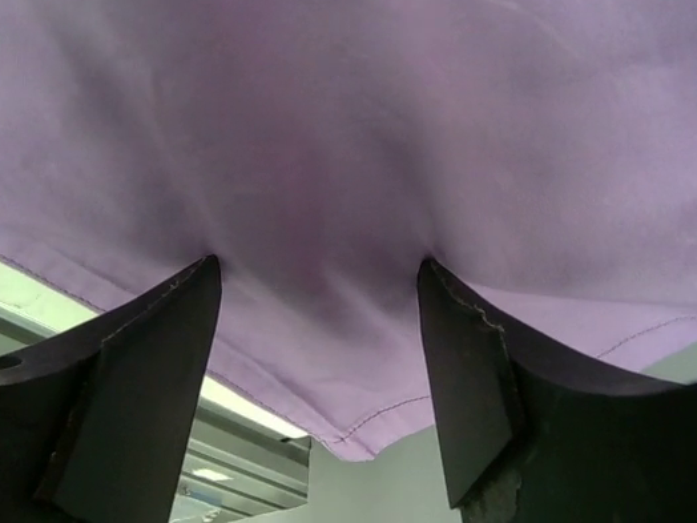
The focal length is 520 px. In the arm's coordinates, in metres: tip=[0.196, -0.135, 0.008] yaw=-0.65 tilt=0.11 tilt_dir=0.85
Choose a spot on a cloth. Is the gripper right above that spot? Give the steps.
Cloth: at (326, 87)
Where the gripper would land: (317, 259)
Offset right in the picture ≈ 0.003 m
Offset up in the picture ≈ 0.057 m
Picture right, in the arm's axes = (cos(yaw), sin(yaw)) = (cos(-0.65), sin(-0.65)) = (0.796, -0.605)
Picture up, in the arm's axes = (-sin(yaw), cos(yaw)) = (0.605, 0.796)
Move = offset right × picture right + offset up × picture up = 0.003 × (0.796, -0.605) + 0.057 × (0.605, 0.796) = (0.037, 0.044) m
Goal = tip + move = (0.196, -0.135) + (0.037, 0.044) = (0.233, -0.091) m
Length of the move = √(0.037² + 0.044²) = 0.057 m
Lined up (within 0.02 m)? 0.057 ≥ 0.02, so no
